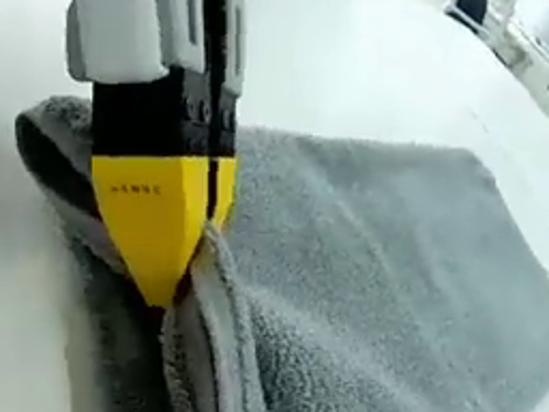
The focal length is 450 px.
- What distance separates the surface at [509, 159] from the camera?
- 0.513 metres, roughly.
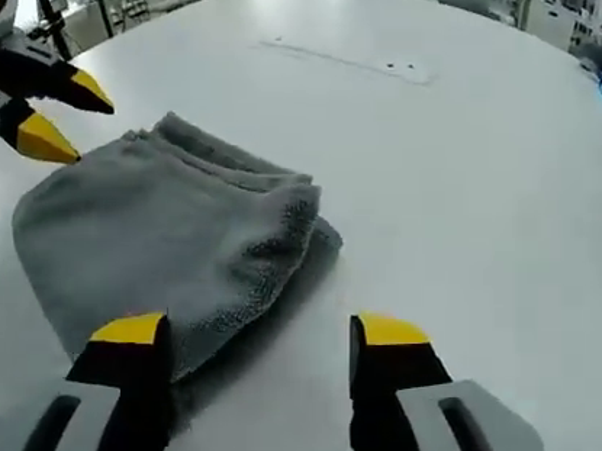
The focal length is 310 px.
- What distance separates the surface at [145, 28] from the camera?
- 0.587 metres, roughly.
